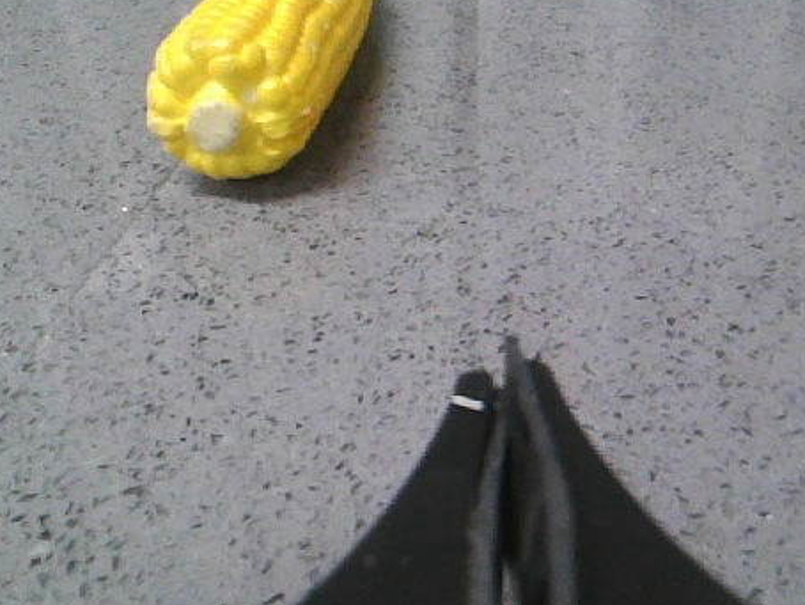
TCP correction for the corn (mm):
left: 67 and up: 24
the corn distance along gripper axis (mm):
142
